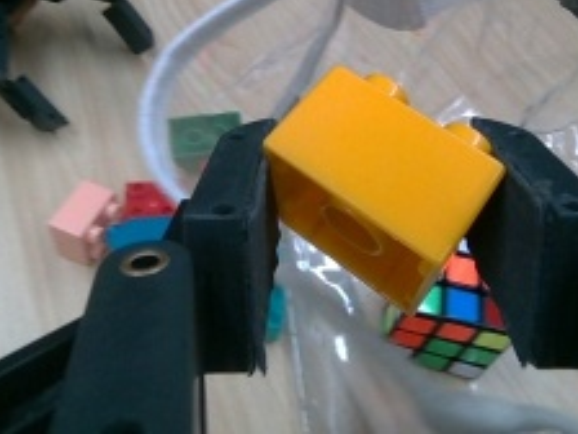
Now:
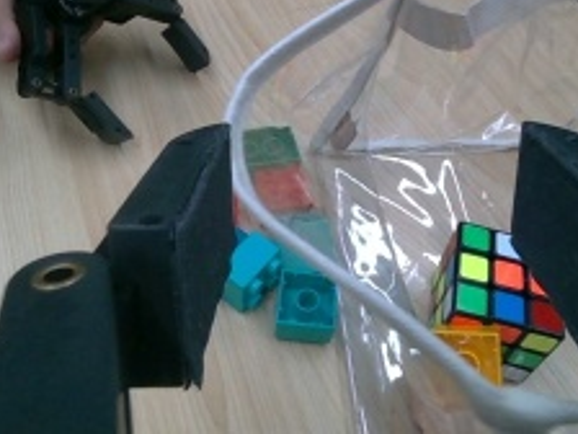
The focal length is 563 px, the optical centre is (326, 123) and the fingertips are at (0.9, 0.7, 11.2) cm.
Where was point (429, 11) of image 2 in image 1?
out of view
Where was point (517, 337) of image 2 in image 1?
[470, 335]
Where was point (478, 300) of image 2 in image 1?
[432, 299]
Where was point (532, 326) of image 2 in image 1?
[484, 324]
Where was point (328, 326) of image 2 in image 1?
[276, 325]
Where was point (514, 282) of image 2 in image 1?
[469, 279]
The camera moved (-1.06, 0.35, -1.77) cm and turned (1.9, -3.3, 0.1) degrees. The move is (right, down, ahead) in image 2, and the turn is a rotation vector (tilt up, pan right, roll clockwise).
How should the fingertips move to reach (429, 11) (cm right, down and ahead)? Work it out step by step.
Same point in image 1: out of view, so can't triangulate
Depth by eye: about 25.8 cm
Right of the camera = (x - centre x) * depth / focal length = (429 - 326) * 25.8 / 563 = 4.7 cm
Down from the camera = (y - centre y) * depth / focal length = (11 - 123) * 25.8 / 563 = -5.1 cm
From the fingertips = (right, down, depth) - fingertips = (4.7, -5.1, 25.8) - (0.9, 0.7, 11.2) = (3.8, -5.8, 14.6) cm
Between the fingers? no
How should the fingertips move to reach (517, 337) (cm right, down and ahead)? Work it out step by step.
Same point in image 1: (470, 335)
Lens distortion: small
With the camera's turn undone = (470, 335) rotated by (-1.9, 3.3, -0.1) degrees = (508, 360)
Parallax in y = 360 - 337 = 23 px
Pixels from centre = 360 - 123 = 237 px
Depth = (focal length * move down - pixels from centre * move ahead) / parallax = (563 * 0.35 - 237 * (-1.77)) / 23 = (197.05 - (-419.49)) / 23 = 616.54 / 23 = 26.8 cm
Right of the camera = (x - centre x) * depth / focal length = (517 - 326) * 26.8 / 563 = 9.1 cm
Down from the camera = (y - centre y) * depth / focal length = (337 - 123) * 26.8 / 563 = 10.2 cm
From the fingertips = (right, down, depth) - fingertips = (9.1, 10.2, 26.8) - (0.9, 0.7, 11.2) = (8.2, 9.5, 15.6) cm
Between the fingers? no
